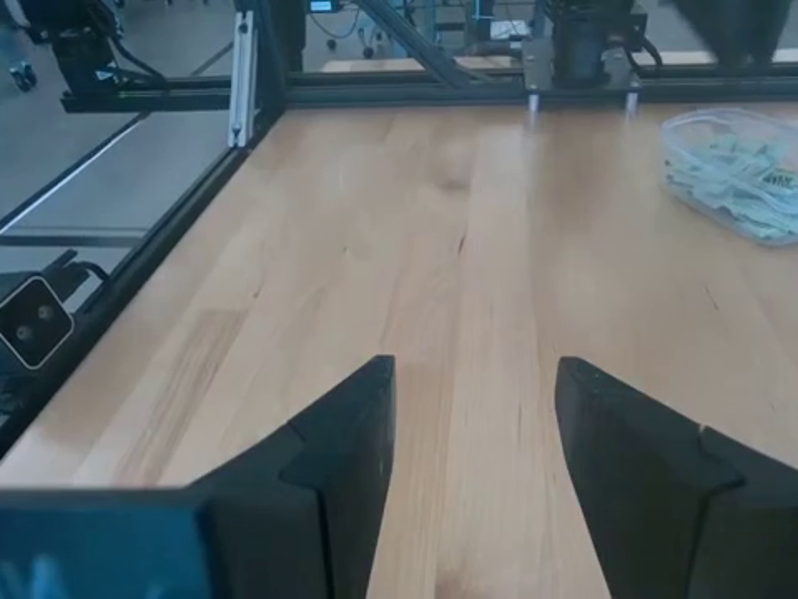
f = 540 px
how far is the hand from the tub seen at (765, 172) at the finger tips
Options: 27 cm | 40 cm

40 cm

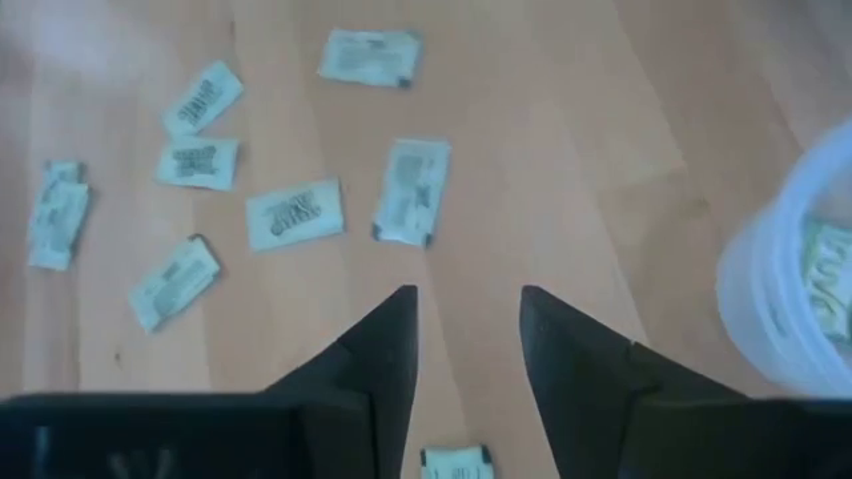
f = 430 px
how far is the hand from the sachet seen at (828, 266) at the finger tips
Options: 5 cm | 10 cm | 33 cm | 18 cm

18 cm

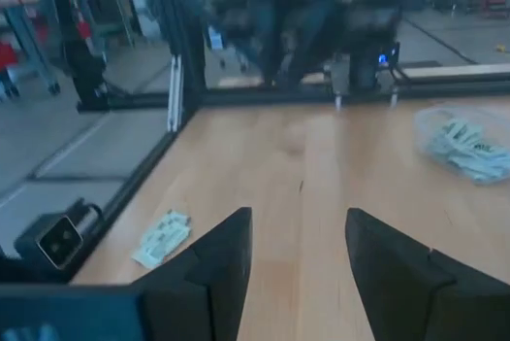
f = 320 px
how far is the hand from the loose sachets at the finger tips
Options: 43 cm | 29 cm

29 cm

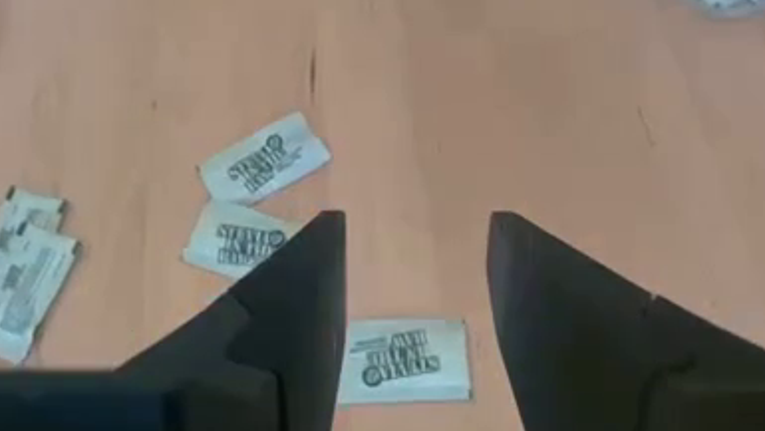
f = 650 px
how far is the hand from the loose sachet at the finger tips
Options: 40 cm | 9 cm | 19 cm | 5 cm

19 cm

